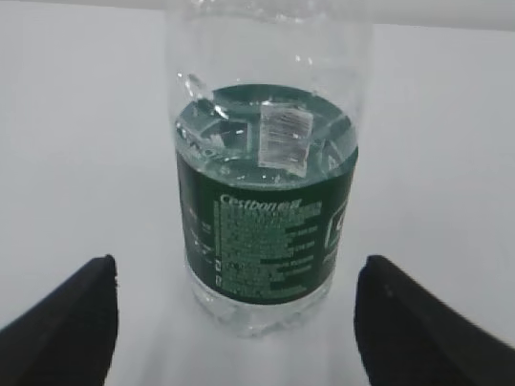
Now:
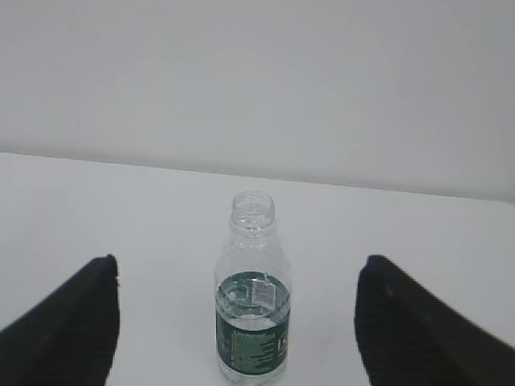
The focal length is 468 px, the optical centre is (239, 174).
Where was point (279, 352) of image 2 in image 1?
[326, 251]
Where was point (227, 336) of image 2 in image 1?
[205, 213]
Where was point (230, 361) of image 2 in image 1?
[214, 275]
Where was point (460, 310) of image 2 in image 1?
out of view
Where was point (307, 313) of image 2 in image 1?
[358, 197]
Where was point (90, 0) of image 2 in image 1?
out of view
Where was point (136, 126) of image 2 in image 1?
out of view
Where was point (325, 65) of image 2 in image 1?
out of view
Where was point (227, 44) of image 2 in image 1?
out of view
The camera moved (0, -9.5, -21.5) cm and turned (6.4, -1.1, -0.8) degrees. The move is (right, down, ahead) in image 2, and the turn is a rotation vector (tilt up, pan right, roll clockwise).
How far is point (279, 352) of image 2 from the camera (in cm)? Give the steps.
Same point in image 1: (326, 251)
Lens distortion: small
Without the rotation = (326, 251) rotated by (-6.4, 1.1, 0.8) degrees = (336, 308)
Parallax in x = 336 − 279 = 57 px
Pixels from centre = 336 − 239 = 97 px
Depth = (focal length × move right − pixels from centre × move ahead) / parallax = (468 × 0 − 97 × (-21.5)) / 57 = (0 − (-2085.5)) / 57 = 2085.5 / 57 = 36.6 cm
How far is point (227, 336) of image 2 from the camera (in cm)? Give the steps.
Same point in image 1: (205, 213)
Lens distortion: small
Without the rotation = (205, 213) rotated by (-6.4, 1.1, 0.8) degrees = (213, 266)
Parallax in y = 266 − 336 = -70 px
Pixels from centre = 266 − 174 = 92 px
Depth = (focal length × move down − pixels from centre × move ahead) / parallax = (468 × (-9.5) − 92 × (-21.5)) / (-70) = (-4446 − (-1978)) / (-70) = -2468 / (-70) = 35.3 cm
